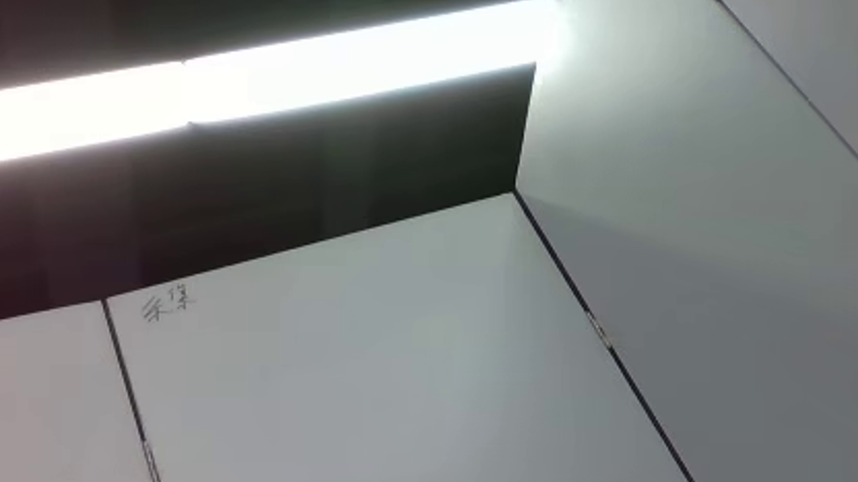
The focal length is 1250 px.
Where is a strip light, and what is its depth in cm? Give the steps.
Pixel: (217, 95)
Edges: (210, 56), (222, 123)
Apparent size = √((222 - 210)² + (123 - 56)²) = 68 px
Physical size ≈ 11.8 cm
Distance from the camera = focal length · physical size / apparent size = 1250 · 11.8 / 68 = 216.9 cm
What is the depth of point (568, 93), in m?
1.162
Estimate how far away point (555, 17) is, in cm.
115.9
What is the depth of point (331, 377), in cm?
113.0
